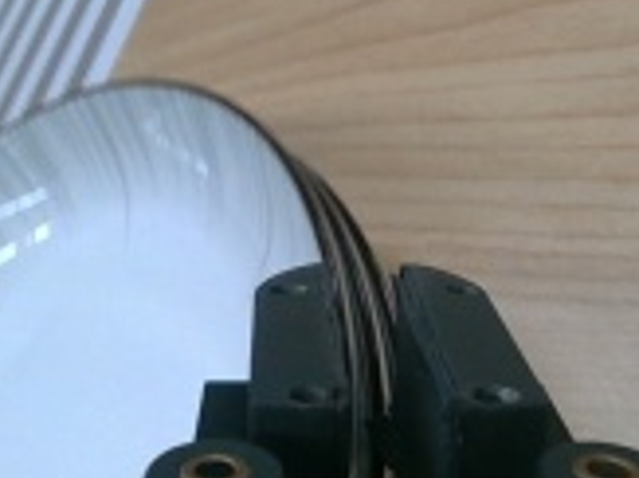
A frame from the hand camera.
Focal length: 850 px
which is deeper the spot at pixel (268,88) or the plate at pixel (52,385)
the spot at pixel (268,88)
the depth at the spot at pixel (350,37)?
approx. 21.9 cm
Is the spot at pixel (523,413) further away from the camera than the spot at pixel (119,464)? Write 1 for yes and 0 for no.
0
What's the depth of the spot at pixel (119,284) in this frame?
approx. 18.3 cm
